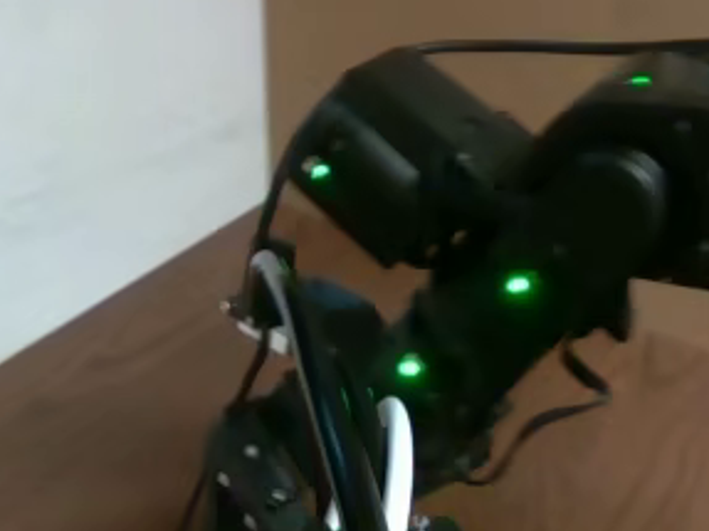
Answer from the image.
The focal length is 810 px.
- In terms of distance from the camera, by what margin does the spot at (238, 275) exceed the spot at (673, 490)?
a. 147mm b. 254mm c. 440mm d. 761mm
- b. 254mm
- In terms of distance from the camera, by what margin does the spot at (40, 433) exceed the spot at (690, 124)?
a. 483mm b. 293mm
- a. 483mm
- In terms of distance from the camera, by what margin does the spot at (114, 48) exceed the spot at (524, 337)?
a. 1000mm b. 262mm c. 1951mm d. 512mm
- d. 512mm
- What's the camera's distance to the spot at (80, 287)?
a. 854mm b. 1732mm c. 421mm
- a. 854mm
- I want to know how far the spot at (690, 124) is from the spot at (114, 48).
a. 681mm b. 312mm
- a. 681mm
